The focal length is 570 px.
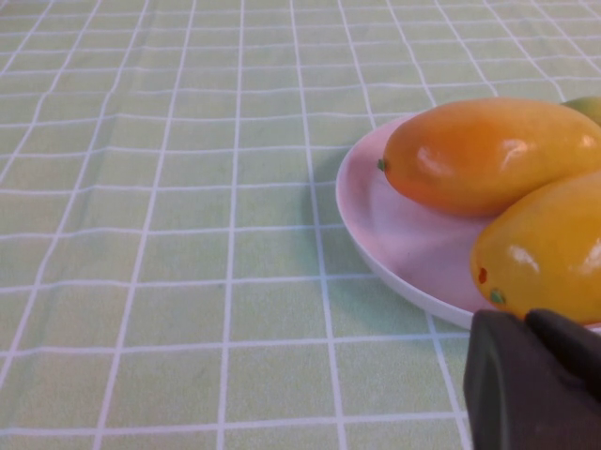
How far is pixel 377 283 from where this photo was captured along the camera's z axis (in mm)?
281

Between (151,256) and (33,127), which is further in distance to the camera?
(33,127)

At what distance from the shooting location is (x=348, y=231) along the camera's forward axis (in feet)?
0.951

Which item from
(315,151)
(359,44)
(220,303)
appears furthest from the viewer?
(359,44)

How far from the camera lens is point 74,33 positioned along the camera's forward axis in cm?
51.5

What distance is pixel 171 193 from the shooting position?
33.9 cm

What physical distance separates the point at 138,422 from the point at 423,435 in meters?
0.113

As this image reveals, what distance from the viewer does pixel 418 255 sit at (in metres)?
0.291

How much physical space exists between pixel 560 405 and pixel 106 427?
0.198 meters

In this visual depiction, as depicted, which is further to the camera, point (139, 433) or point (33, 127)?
point (33, 127)

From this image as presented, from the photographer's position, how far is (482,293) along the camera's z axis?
247 mm

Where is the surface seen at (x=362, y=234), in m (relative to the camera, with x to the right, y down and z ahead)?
(0.035, 0.001, 0.301)

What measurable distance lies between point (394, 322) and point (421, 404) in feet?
0.139

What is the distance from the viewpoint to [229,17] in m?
0.531

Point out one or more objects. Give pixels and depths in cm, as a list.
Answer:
- pink plate (393,254): 29.2 cm

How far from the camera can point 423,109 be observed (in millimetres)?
400

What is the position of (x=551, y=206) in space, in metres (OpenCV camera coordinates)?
(0.107, -0.011, 0.240)

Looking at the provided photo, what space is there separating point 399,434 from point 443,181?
5.01 inches
